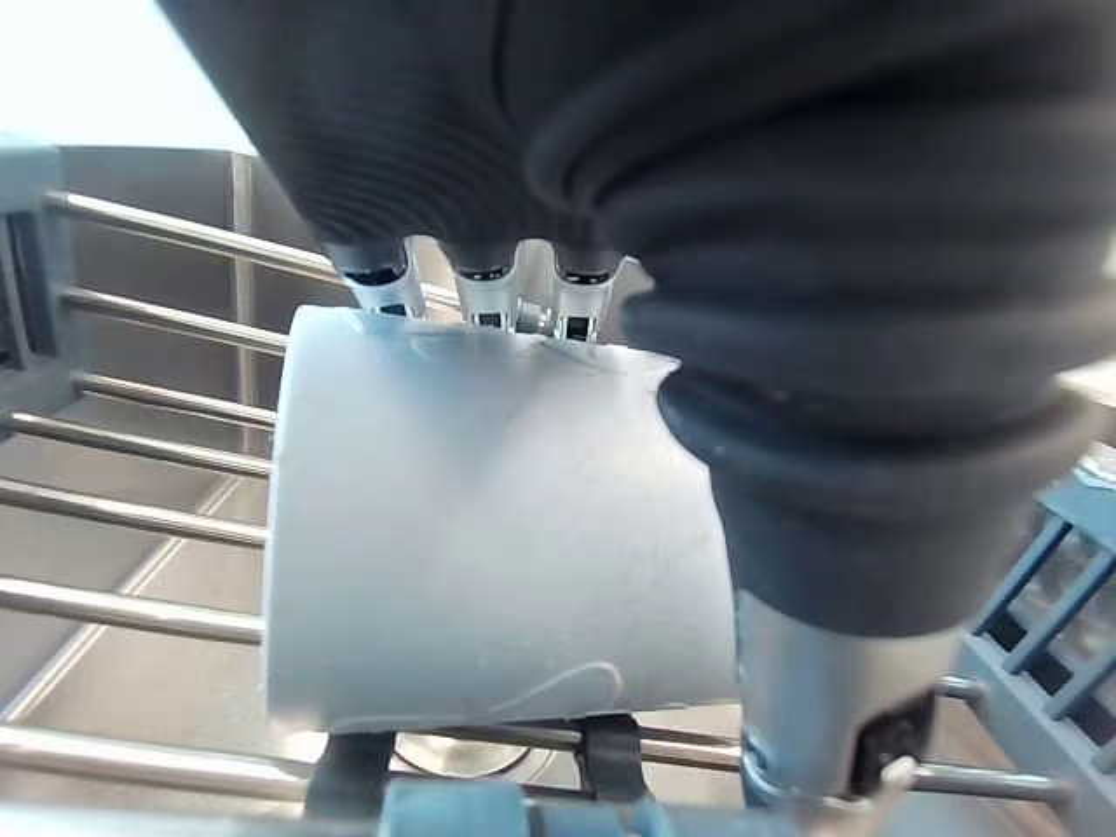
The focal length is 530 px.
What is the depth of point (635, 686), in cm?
9.8
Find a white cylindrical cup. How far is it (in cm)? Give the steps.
Location: (487, 523)
Edge pixels: (498, 333), (498, 721)
Size in the image = 721 - 333 = 388 px
Physical size ~ 6.9 cm
Distance from the camera = focal length * physical size / size in the image = 530 * 6.9 / 388 = 9.4 cm
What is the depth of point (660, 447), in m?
0.096
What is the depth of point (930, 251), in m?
0.045
